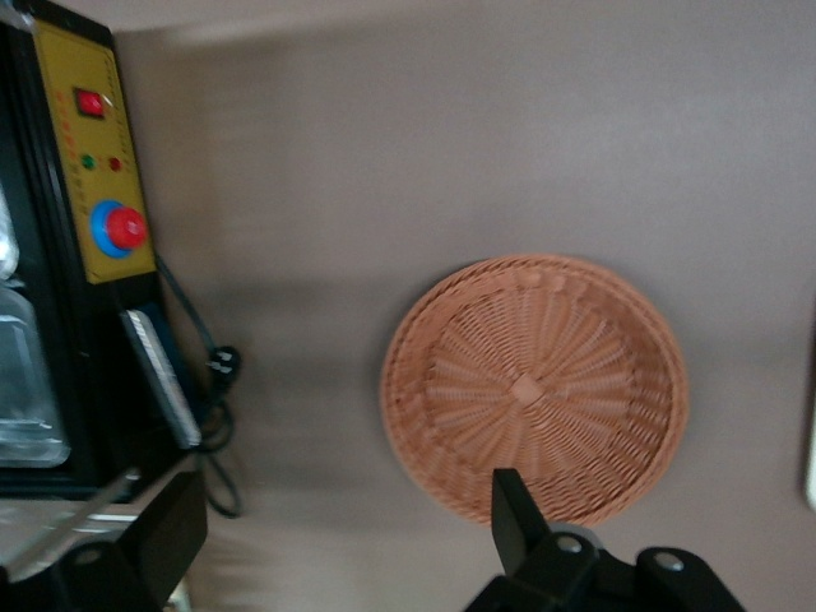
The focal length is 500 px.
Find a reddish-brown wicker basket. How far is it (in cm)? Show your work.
Pixel: (531, 364)
Edges: (381, 387), (686, 391)
Size in the image = √((686 − 381)² + (391 − 387)²) = 305 px
True size ≈ 29.0 cm
Distance = focal length × true size ÷ size in the image = 500 × 29.0 ÷ 305 = 47.5 cm
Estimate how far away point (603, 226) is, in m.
0.49
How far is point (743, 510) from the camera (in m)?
0.53
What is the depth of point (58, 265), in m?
0.44
